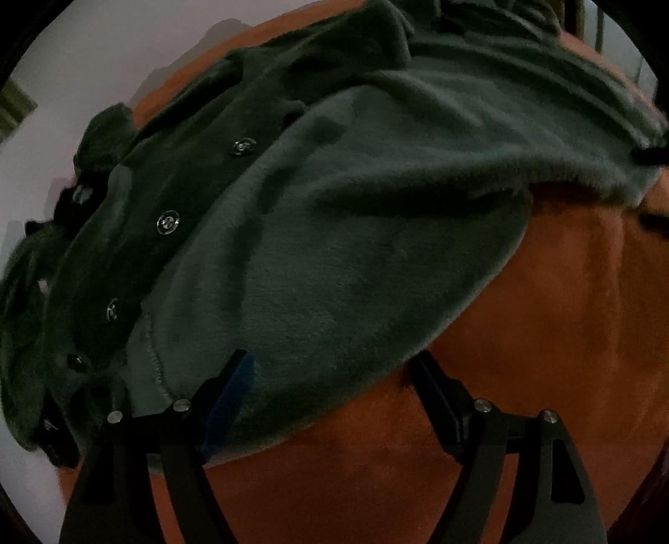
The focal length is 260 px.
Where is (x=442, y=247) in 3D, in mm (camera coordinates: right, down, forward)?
(58, -18, 127)

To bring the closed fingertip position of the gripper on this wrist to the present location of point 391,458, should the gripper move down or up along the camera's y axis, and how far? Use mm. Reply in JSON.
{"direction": "down", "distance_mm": 58}

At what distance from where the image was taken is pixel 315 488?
112mm

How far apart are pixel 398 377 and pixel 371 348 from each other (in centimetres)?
2.5

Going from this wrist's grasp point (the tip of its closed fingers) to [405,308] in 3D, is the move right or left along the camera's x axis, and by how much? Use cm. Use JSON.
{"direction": "right", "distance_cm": 3.5}

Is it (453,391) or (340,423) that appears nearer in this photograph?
(453,391)

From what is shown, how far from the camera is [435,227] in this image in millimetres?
131

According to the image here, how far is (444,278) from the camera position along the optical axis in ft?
0.399

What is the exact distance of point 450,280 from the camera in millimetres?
121

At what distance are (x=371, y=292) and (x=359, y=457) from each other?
0.090 metres

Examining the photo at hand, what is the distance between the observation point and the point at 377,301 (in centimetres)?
12.3

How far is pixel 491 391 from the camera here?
0.110 meters

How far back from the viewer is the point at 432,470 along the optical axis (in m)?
0.102

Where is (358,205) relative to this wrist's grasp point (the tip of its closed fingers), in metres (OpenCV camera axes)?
(0.014, -0.077, 0.007)

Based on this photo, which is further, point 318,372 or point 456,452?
point 318,372

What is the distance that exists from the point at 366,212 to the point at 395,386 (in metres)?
0.095

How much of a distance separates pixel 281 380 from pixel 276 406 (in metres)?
0.015

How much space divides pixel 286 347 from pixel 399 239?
79 millimetres

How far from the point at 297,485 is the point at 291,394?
63 mm

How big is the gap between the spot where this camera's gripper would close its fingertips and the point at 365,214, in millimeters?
74

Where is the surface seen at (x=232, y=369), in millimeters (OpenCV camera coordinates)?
(-43, 37, 100)

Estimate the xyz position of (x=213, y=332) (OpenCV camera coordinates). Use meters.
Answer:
(-0.065, 0.028, 0.128)

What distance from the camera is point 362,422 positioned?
0.397 feet

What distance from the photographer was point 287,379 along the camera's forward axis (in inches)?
4.62
